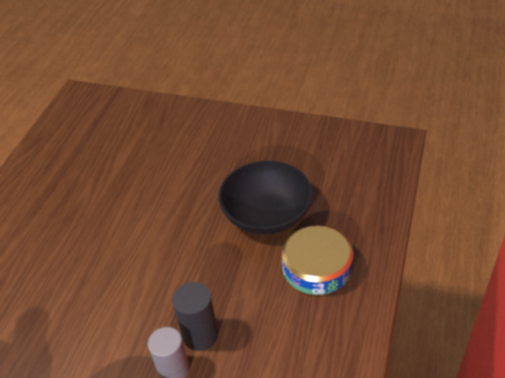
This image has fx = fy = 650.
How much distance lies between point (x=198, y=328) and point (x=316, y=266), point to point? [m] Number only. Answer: 0.156
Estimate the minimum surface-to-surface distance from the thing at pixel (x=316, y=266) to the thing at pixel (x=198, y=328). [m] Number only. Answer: 0.101
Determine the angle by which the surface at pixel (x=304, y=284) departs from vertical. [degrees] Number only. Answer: 1
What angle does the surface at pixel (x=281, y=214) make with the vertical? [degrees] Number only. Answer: 90
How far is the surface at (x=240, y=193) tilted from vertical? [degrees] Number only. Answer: 47
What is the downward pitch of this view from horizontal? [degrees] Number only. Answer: 46
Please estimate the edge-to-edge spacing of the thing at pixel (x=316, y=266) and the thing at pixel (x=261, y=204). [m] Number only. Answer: 0.011
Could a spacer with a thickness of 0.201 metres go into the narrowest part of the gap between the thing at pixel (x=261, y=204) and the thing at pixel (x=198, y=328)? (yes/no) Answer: No.
